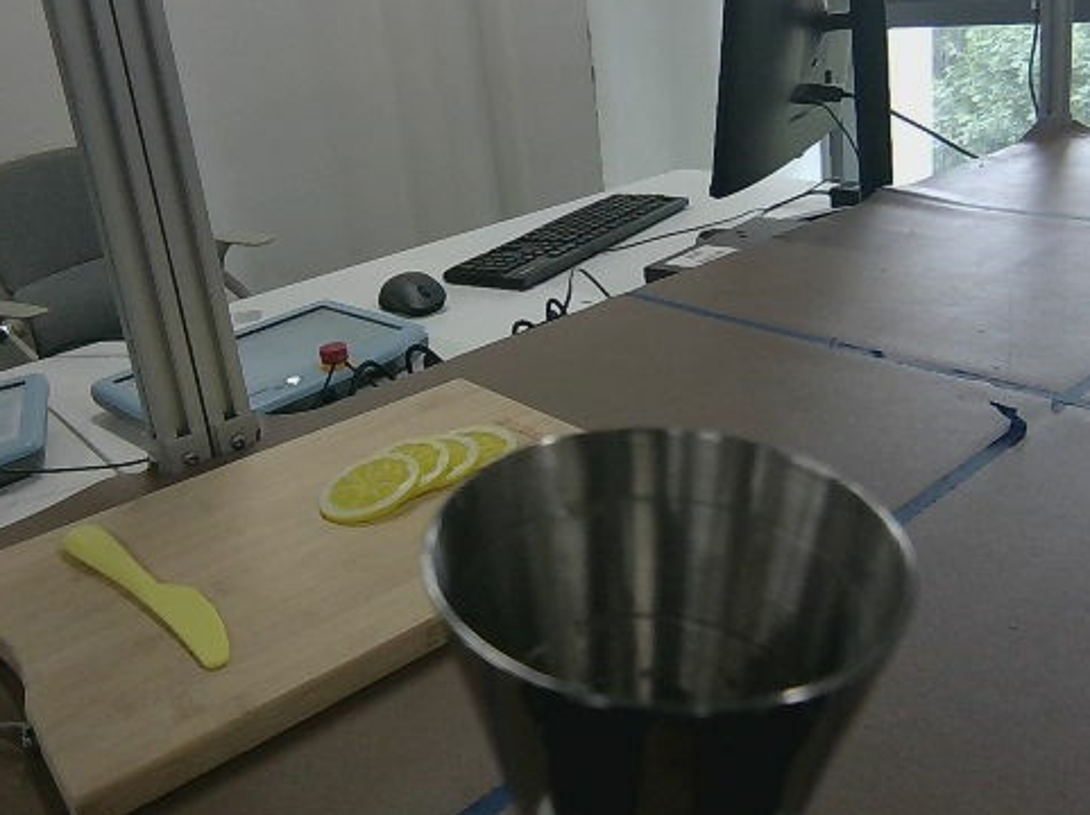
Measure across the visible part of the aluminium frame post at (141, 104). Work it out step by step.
Actual size ≈ 6.4 cm
Edge pixels: (71, 121), (182, 95)
Apparent size = √((182 - 71)² + (121 - 95)²) = 114 px
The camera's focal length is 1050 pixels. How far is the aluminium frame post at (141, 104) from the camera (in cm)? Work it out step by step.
Distance from the camera = focal length × actual size / apparent size = 1050 × 6.4 / 114 = 58.9 cm
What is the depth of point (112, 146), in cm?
62.0
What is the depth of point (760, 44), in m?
1.11
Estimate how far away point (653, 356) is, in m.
0.80
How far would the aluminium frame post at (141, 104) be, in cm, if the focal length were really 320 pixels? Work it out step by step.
Distance from the camera = focal length × actual size / apparent size = 320 × 6.4 / 114 = 18.0 cm
